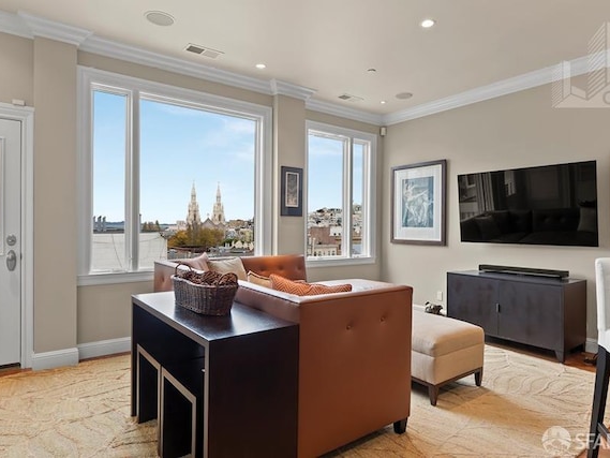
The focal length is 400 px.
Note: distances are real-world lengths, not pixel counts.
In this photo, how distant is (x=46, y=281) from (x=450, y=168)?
4415 mm

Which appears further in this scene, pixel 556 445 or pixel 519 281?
pixel 519 281

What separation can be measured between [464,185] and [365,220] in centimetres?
162

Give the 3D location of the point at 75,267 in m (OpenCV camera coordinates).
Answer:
(-1.95, 0.33, 3.51)

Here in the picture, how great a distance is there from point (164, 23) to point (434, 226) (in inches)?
148

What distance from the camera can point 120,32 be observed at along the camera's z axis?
3487mm

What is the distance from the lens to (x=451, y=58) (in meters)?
3.77

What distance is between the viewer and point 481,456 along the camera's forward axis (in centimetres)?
207

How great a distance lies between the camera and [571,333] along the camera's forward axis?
3.55 meters

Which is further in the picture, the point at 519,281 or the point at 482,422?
the point at 519,281

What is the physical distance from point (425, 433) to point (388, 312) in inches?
30.8

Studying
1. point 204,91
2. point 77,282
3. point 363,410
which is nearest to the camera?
point 363,410

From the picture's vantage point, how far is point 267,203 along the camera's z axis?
475cm

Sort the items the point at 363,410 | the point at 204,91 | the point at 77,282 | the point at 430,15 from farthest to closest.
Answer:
the point at 204,91 → the point at 77,282 → the point at 430,15 → the point at 363,410

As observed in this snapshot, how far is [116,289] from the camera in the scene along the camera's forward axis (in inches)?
149

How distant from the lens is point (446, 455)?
2076mm

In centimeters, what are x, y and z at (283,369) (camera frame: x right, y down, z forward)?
(-9, 61, 176)

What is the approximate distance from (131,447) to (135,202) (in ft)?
7.85

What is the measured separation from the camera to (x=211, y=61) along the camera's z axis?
13.3 ft

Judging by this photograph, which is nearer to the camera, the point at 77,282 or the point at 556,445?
the point at 556,445

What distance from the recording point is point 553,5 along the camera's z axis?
2833 mm

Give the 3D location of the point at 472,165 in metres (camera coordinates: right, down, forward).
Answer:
(2.00, -0.76, 4.74)

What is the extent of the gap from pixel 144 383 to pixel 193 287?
82 cm
